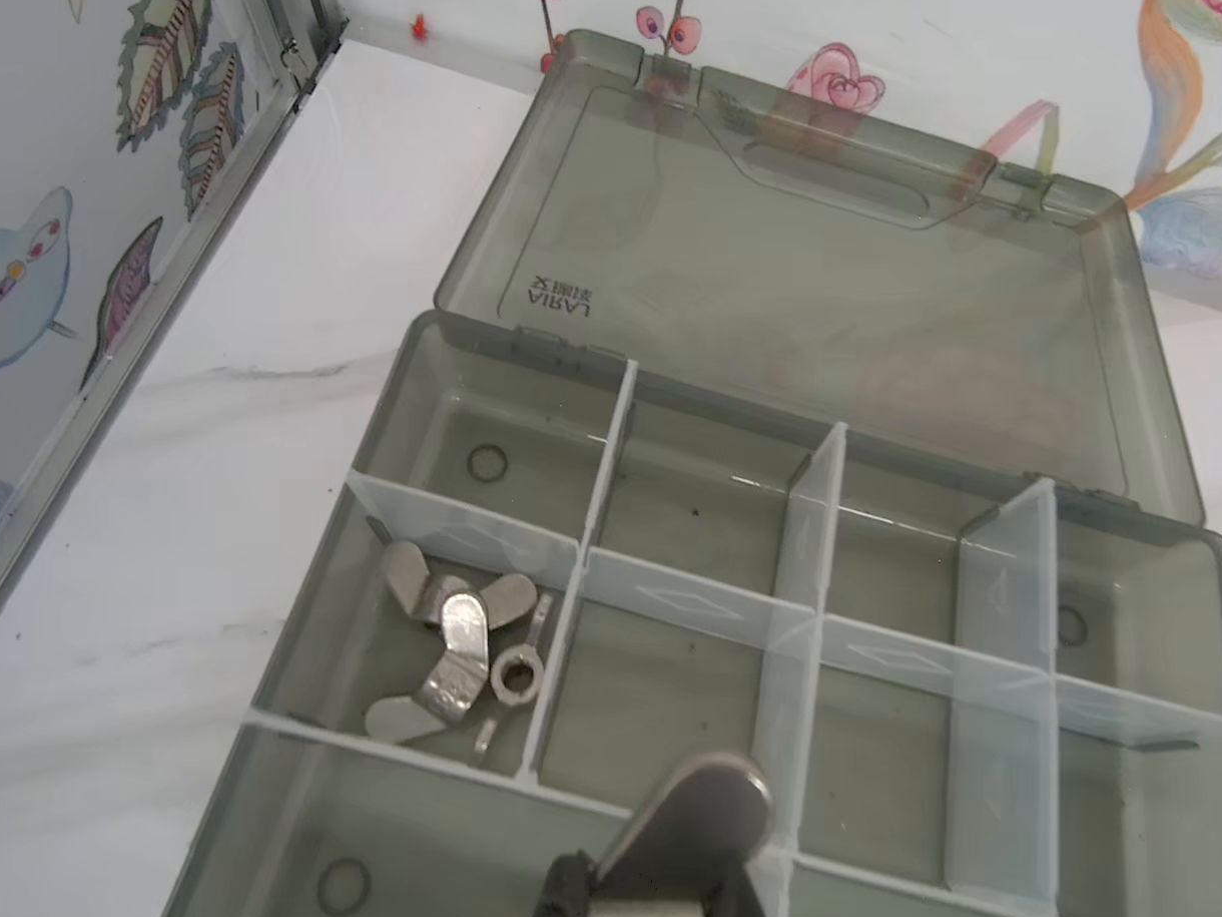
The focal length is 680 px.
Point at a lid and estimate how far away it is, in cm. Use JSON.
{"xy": [820, 262], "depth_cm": 32.1}
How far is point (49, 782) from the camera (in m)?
0.211
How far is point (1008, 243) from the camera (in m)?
0.344
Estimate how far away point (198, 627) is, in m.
0.232
